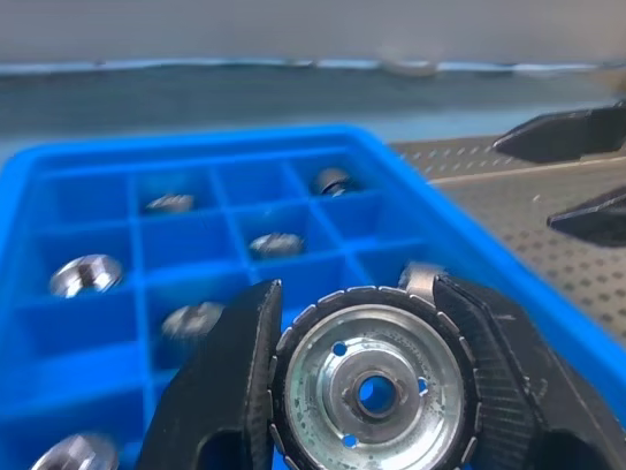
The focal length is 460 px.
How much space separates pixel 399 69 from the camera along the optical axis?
2.256ft

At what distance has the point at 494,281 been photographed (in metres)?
0.208

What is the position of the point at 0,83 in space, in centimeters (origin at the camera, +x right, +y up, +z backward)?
(-38.1, 18.5, -54.3)

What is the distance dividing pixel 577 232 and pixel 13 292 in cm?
26.4

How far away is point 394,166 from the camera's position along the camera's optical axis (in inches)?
11.51

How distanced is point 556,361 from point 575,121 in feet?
0.752

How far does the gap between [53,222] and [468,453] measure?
25.9cm

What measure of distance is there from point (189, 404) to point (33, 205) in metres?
0.230

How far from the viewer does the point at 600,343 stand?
0.560 feet

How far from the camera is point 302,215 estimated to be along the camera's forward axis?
28.5 cm

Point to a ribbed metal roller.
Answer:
(372,395)

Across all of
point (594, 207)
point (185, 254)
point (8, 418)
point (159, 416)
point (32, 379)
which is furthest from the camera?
point (185, 254)

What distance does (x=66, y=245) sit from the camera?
0.787ft

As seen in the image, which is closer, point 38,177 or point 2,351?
point 2,351

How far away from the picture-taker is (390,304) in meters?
0.084

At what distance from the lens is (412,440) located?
77 mm

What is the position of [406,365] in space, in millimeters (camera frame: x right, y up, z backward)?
(17, -24, -81)

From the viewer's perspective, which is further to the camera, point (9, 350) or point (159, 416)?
point (9, 350)
